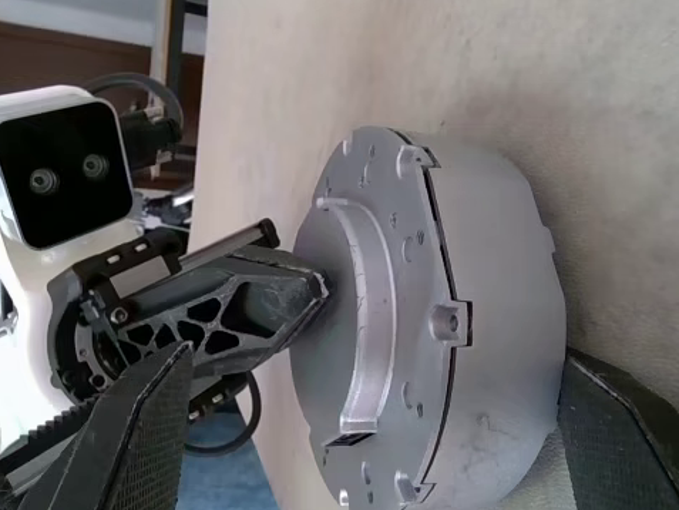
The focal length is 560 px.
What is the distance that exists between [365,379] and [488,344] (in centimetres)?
3.0

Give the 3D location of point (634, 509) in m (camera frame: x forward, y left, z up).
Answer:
(0.074, -0.039, -0.033)

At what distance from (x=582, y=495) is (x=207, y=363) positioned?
9.4cm

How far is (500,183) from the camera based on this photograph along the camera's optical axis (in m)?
0.100

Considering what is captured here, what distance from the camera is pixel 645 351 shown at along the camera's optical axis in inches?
3.87

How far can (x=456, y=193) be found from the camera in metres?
0.096

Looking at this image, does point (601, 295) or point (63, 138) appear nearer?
point (601, 295)

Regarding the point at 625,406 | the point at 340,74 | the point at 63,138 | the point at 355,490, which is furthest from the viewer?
the point at 340,74

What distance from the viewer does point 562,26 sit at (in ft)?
0.396

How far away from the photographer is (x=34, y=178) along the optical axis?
6.04 inches

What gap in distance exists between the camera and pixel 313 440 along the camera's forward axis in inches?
5.64

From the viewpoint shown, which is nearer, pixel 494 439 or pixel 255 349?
pixel 494 439

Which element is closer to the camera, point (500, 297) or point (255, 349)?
point (500, 297)

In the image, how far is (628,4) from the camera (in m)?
0.105

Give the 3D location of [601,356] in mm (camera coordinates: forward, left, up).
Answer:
(106, -48, -19)

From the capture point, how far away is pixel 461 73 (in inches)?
6.15

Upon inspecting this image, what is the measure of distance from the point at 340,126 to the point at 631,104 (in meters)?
0.146

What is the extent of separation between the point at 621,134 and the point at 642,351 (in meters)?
0.039

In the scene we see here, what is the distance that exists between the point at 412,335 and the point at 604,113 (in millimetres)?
56

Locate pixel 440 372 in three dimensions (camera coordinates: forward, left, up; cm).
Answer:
(8.7, -1.6, -1.8)

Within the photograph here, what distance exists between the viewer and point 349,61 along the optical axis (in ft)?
0.767

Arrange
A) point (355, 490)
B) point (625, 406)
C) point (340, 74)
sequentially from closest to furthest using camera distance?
1. point (625, 406)
2. point (355, 490)
3. point (340, 74)

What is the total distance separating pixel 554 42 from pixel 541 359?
0.230 feet
